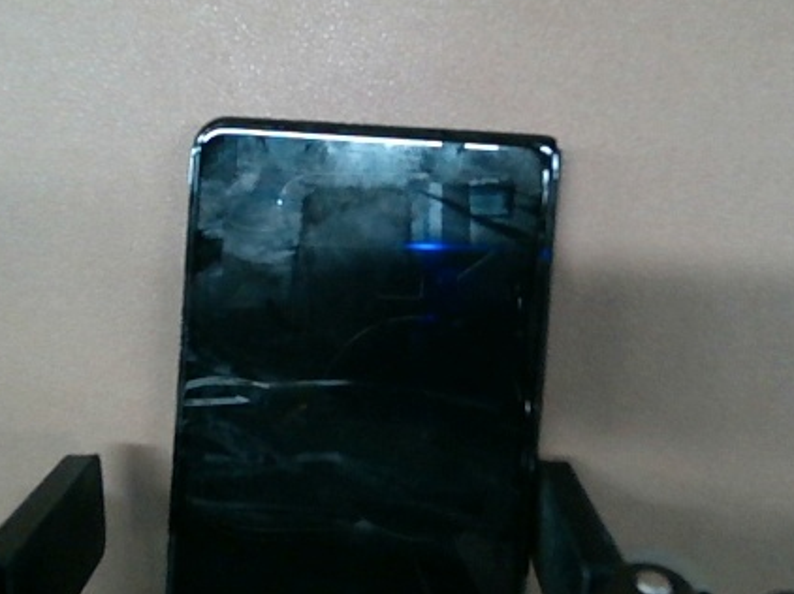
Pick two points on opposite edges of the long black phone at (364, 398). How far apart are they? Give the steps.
True span ≈ 7.0 cm
Endpoints: (178, 387), (540, 409)
Span in pixels = √((540 - 178)² + (409 - 387)²) = 363 px
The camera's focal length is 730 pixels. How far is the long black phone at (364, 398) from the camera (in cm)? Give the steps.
Depth = focal length · true span / span in pixels = 730 · 7.0 / 363 = 14.1 cm
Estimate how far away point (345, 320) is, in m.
0.138
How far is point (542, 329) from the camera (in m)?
0.137
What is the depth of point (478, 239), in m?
0.136
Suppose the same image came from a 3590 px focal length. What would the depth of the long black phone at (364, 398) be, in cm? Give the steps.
Depth = focal length · true span / span in pixels = 3590 · 7.0 / 363 = 69.2 cm
